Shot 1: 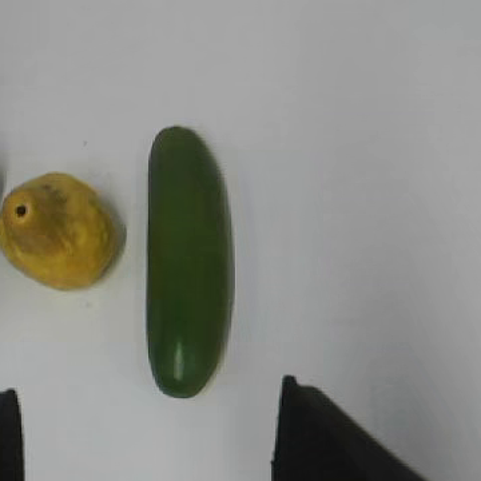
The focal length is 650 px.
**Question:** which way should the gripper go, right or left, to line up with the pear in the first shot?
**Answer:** left

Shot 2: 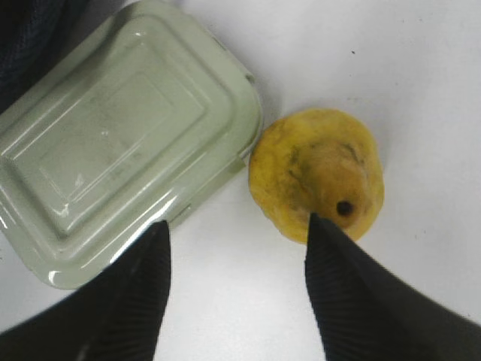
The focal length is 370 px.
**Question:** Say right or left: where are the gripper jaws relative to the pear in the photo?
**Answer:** left

